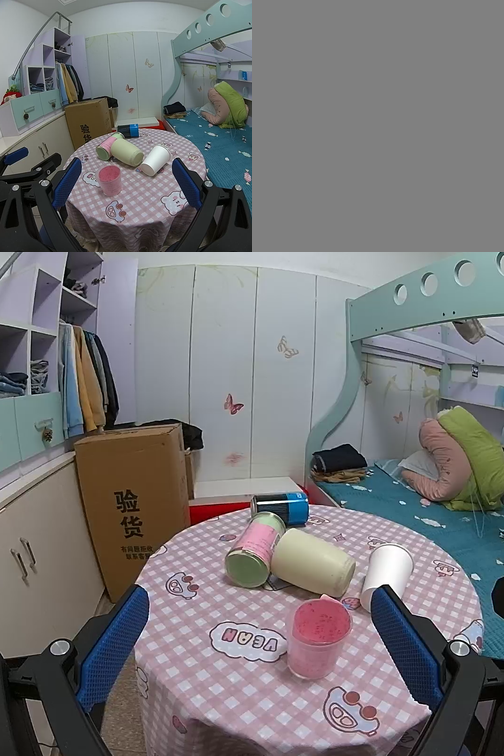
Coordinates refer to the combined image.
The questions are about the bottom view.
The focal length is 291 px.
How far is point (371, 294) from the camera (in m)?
1.25
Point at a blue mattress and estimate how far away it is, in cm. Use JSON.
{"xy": [472, 533], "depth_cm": 110.6}
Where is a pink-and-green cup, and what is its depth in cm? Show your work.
Location: (255, 549)
Edges: (235, 542), (272, 555)
Size in pixels = √((272 - 235)² + (555 - 542)²) = 39 px
Physical size ≈ 5.5 cm
Distance = focal length × physical size / size in pixels = 291 × 5.5 / 39 = 41.0 cm
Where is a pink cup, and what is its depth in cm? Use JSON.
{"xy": [318, 640], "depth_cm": 24.8}
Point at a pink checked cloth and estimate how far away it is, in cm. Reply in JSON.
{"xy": [259, 703], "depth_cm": 24.0}
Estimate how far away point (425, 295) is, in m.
0.86
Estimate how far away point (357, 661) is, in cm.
28.4
